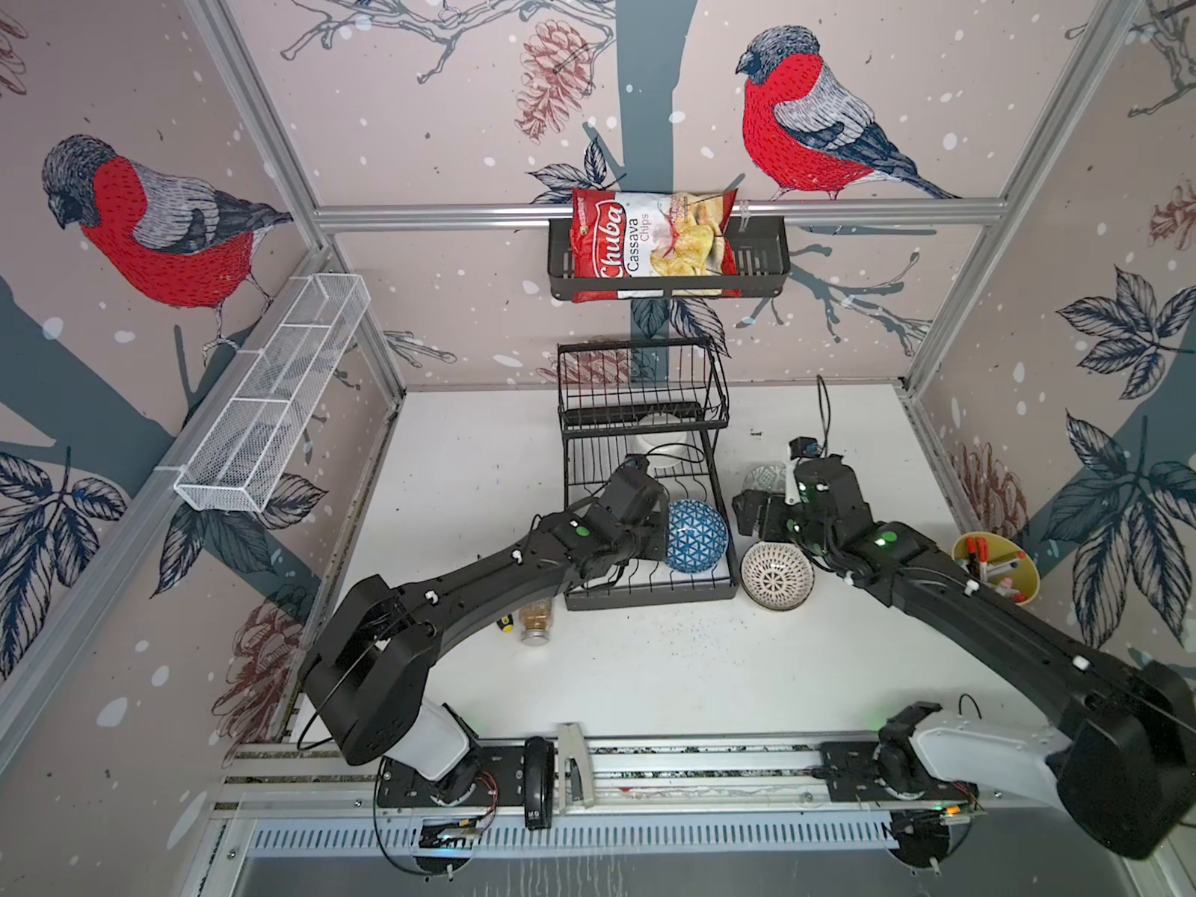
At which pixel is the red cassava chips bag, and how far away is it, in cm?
(614, 234), 88.8 cm
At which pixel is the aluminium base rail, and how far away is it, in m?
(561, 799), 0.707 m
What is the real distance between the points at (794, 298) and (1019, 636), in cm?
77.4
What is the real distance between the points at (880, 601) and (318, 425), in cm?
96.0
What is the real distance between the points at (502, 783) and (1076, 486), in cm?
93.8
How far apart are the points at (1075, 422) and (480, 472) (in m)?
1.010
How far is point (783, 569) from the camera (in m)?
0.908
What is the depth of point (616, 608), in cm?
89.3
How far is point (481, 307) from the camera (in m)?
1.129
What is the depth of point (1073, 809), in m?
0.445
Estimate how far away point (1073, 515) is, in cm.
82.5
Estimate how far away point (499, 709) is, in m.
0.817
